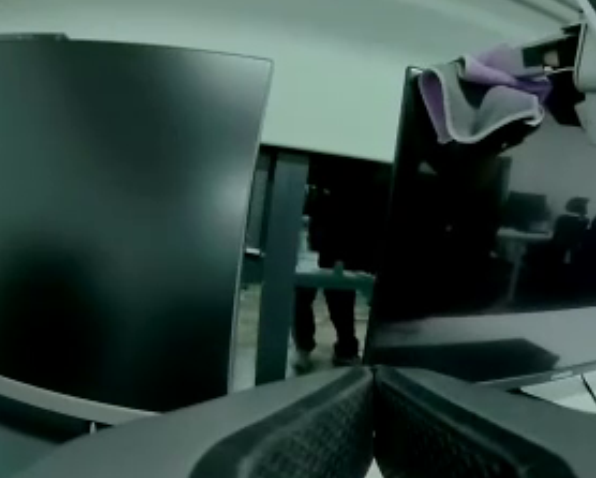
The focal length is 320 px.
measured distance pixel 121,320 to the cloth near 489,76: 40.0 cm.
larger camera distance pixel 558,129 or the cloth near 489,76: Pixel 558,129.
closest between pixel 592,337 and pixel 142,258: Pixel 142,258.
